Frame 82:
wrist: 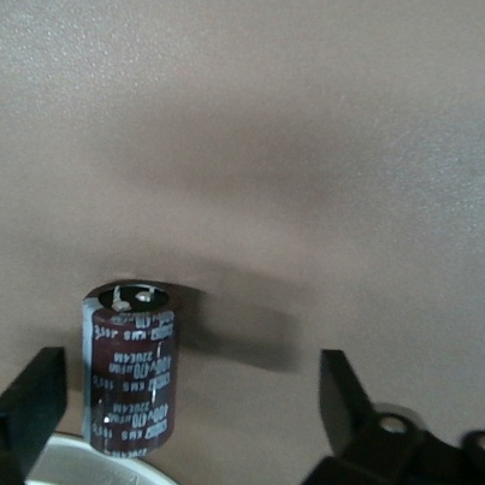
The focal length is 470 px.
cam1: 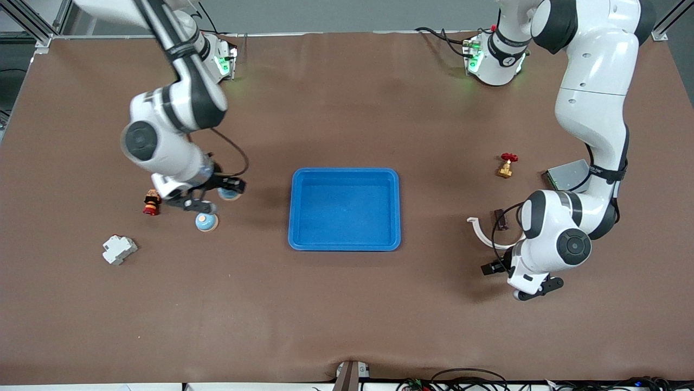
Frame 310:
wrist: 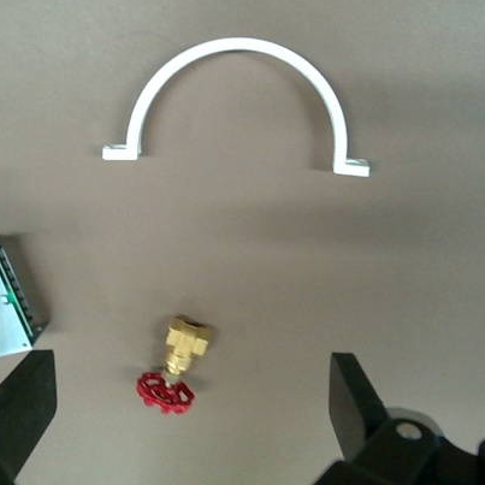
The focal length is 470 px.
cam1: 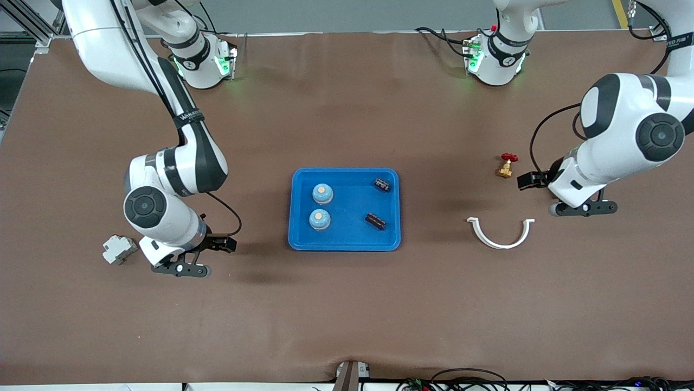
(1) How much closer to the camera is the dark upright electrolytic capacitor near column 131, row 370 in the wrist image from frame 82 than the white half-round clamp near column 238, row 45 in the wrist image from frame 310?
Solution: 0.188 m
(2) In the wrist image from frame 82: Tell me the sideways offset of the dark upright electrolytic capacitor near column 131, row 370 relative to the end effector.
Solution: 0.015 m left
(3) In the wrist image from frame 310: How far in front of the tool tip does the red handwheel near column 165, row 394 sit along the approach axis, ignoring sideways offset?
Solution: 0.224 m
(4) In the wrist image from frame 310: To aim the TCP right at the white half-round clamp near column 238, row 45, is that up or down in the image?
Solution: Up
